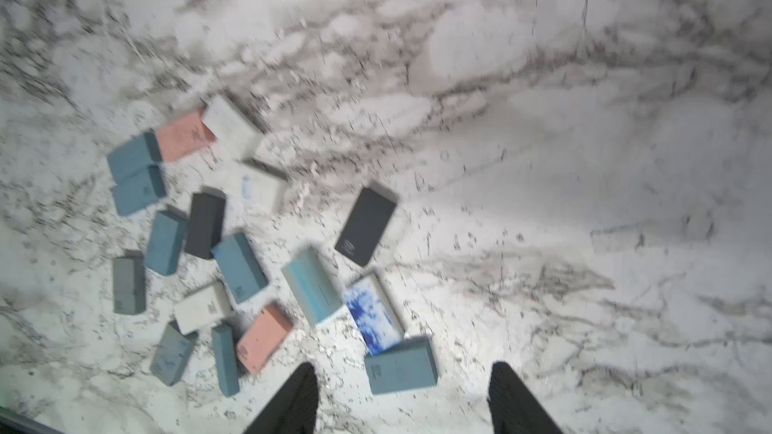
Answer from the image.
Q1. How far ahead of your fingertips is the teal eraser located at column 402, row 366, counting only the way the gripper faces? Answer in cm.
A1. 8

